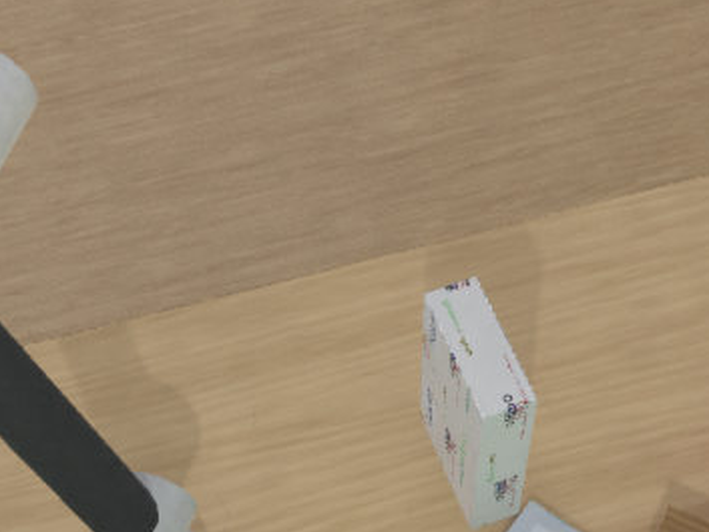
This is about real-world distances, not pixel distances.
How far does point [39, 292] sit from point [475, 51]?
2.8 feet
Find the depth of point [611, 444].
3.5 feet
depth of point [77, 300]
7.4 feet
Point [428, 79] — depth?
8.1 feet
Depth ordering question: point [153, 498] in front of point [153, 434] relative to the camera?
yes
